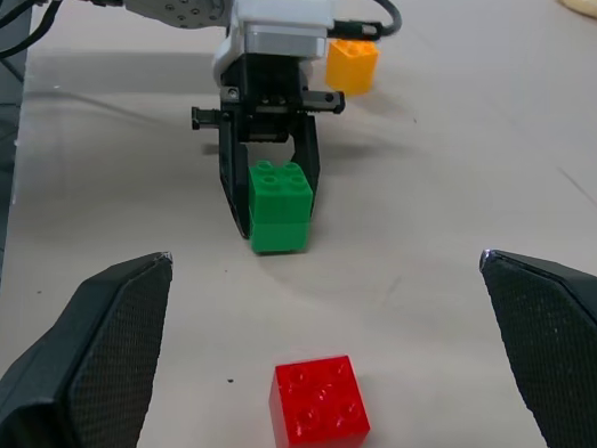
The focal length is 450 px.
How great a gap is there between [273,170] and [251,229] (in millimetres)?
35

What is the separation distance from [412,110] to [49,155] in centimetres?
27.8

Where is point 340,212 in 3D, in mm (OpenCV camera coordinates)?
(26, -7, 284)

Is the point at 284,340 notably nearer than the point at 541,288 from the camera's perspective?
No

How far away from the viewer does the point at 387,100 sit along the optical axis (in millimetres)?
380

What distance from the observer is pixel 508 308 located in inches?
3.63

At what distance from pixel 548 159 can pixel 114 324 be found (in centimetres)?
37.9

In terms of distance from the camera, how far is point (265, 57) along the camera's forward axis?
0.25 metres

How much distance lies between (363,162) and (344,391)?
18.4cm

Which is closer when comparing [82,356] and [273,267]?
[82,356]

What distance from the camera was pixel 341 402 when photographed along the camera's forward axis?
173 millimetres

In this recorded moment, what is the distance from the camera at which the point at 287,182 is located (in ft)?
0.79

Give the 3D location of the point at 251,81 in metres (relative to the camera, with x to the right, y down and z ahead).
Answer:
(-0.027, -0.081, 0.252)

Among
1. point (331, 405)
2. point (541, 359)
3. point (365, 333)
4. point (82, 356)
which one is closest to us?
point (82, 356)

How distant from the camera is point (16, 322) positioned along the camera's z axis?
21.0 cm

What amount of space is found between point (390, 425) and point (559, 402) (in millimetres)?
134

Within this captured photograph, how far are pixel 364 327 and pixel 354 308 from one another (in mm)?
12

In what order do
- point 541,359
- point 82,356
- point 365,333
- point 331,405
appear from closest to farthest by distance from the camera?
1. point 82,356
2. point 541,359
3. point 331,405
4. point 365,333

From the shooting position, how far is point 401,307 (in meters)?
0.24

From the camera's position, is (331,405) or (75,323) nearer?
(75,323)

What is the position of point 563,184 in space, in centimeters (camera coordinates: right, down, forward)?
(20.0, -3.0, 34.3)

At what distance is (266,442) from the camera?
0.19 metres

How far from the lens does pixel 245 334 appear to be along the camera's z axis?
8.65 inches
